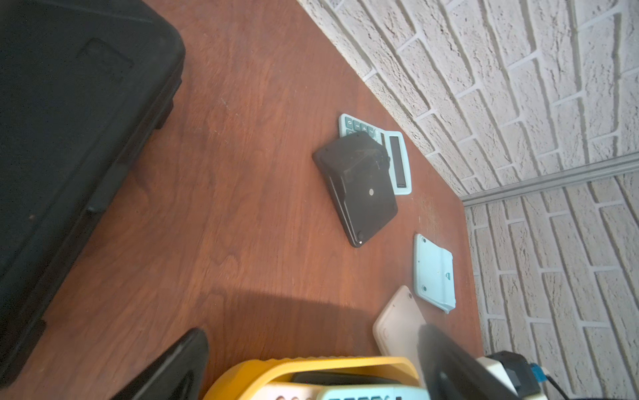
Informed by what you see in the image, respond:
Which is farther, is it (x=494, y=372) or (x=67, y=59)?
(x=494, y=372)

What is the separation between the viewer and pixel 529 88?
46.5 cm

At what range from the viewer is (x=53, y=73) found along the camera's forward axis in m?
0.11

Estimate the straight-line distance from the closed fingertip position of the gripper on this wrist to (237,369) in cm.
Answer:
11.4

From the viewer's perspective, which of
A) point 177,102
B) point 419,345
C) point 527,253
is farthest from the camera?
point 527,253

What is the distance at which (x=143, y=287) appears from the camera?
0.16m

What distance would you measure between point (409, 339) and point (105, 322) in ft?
1.17

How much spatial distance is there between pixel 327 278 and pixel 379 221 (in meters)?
0.13

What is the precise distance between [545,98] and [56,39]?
0.74 meters

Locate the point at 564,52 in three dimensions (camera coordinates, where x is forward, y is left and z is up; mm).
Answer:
(404, -450, 259)

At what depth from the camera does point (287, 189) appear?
27.0 cm

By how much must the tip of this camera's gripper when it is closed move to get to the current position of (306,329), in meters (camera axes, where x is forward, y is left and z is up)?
(0.150, 0.009, -0.075)

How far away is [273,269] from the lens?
0.23 m

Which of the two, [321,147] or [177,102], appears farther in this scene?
[321,147]

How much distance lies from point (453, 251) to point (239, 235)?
0.60m

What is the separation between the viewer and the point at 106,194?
113 mm

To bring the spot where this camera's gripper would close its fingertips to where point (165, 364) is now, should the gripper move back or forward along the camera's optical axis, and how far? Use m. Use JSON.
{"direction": "back", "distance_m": 0.024}

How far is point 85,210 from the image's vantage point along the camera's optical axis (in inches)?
4.24

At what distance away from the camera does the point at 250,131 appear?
0.25 m

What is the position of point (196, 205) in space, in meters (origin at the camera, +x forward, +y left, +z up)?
(0.196, 0.104, 0.001)

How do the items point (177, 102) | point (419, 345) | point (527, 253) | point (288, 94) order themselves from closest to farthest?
point (419, 345), point (177, 102), point (288, 94), point (527, 253)

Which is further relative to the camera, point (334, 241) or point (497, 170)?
point (497, 170)

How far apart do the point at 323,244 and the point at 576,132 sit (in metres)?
0.69

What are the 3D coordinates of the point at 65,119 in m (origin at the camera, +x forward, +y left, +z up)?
(0.108, 0.121, 0.040)

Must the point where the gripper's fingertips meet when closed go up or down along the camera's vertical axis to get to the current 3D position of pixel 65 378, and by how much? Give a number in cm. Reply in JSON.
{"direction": "down", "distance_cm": 4.2}

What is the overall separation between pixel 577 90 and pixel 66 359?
2.656 ft

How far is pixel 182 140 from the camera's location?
200mm
